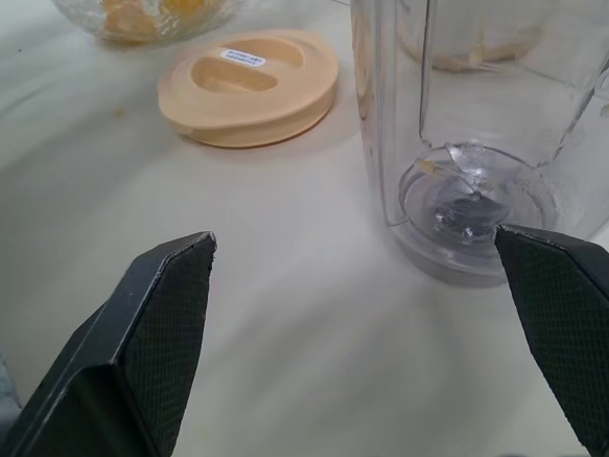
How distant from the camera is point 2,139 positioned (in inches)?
11.71

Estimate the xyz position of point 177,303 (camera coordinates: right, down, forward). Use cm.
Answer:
(-2.3, 1.4, 7.6)

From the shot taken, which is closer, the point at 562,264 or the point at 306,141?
the point at 562,264

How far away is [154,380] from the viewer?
6.6 centimetres

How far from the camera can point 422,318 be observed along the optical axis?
171mm

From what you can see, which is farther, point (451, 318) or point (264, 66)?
point (264, 66)

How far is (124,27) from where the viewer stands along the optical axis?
36.6 cm

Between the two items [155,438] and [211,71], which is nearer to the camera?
[155,438]

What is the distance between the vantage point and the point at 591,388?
68mm

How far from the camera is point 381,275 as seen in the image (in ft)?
0.62

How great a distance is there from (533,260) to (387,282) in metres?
0.10

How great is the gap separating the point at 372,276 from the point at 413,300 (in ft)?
0.07

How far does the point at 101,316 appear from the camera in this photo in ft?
0.21

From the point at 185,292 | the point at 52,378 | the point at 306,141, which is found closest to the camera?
the point at 52,378

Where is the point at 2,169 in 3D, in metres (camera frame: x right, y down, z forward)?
(-0.202, -0.039, 0.275)

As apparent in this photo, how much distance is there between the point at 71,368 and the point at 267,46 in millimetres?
303

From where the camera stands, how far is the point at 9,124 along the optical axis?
0.31m

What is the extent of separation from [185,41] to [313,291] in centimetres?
30.1

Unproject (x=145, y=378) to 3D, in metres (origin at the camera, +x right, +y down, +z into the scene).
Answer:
(-0.024, 0.023, 0.064)

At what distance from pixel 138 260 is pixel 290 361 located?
0.328 ft

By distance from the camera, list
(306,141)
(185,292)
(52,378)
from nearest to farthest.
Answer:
(52,378)
(185,292)
(306,141)

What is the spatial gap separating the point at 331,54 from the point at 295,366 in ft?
0.75

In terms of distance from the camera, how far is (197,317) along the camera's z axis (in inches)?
3.44
